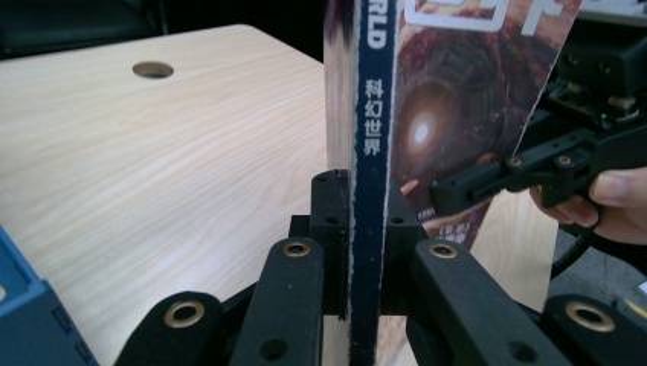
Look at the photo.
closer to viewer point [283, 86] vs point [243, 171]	Point [243, 171]
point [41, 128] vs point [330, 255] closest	Point [330, 255]
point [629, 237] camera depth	9 inches
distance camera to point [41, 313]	5 inches
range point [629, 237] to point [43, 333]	13 inches
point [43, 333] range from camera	5 inches
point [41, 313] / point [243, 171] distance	9 inches
